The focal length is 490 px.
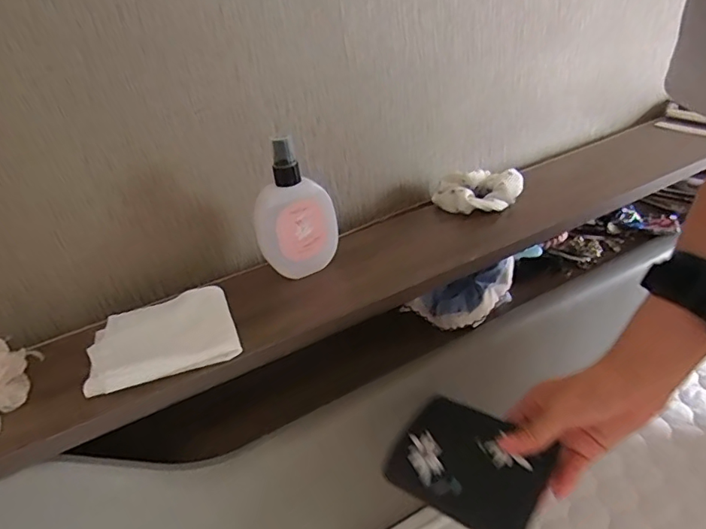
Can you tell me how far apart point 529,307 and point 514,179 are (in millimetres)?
138

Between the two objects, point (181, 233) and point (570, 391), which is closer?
point (570, 391)

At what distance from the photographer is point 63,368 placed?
0.382 m

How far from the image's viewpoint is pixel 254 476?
43.2 centimetres

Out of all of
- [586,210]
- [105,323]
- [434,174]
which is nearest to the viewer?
[105,323]

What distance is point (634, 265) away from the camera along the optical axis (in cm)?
57.6

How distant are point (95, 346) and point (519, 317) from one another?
0.401 meters

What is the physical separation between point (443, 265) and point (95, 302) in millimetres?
314

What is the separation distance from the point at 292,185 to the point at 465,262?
16.7cm

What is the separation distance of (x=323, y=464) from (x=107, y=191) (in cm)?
30.8

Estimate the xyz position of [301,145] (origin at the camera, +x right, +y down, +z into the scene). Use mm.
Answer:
(-49, -114, 474)

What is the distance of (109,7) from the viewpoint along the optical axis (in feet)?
1.191

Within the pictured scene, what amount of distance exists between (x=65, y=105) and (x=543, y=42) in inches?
19.40

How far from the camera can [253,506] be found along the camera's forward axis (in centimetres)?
44.0

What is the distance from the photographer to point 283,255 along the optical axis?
441mm

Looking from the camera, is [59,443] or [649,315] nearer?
[59,443]

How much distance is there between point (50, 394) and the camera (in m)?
0.360

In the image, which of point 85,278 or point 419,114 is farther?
point 419,114

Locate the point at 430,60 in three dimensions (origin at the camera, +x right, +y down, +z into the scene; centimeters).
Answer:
(7.9, -20.9, 50.6)

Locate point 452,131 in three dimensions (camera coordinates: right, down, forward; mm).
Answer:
(113, -149, 557)

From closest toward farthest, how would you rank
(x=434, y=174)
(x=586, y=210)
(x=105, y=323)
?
(x=105, y=323) → (x=586, y=210) → (x=434, y=174)

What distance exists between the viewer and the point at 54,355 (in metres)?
0.396

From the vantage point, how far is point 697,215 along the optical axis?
14.46 inches
